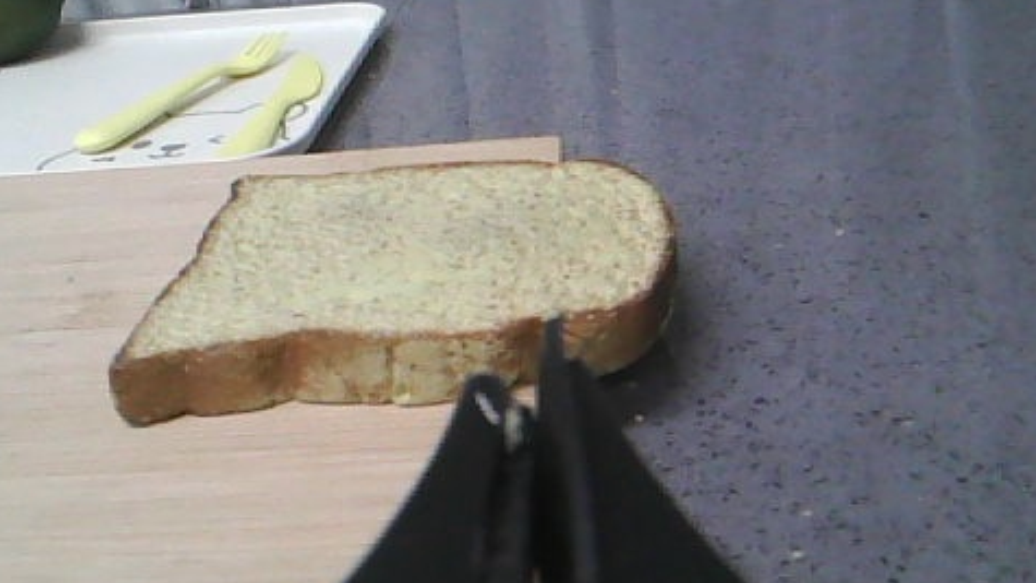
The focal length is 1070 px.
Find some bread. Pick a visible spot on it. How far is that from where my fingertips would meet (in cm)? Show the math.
Where the fingertips would meet: at (538, 453), depth ~ 11.7 cm
Bread: at (406, 271), depth ~ 29.4 cm
Ahead = object depth - fingertip depth = 29.4 - 11.7 = 17.7 cm
Right of the fingertips ~ -3.1 cm
Down from the fingertips ~ -0.1 cm
Total distance = sqrt(ahead**2 + right**2 + down**2) = sqrt(17.7**2 + (-3.1)**2 + (-0.1)**2) = 18.0 cm
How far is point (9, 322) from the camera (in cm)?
32.5
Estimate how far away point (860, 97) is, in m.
0.482
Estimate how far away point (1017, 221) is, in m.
0.357
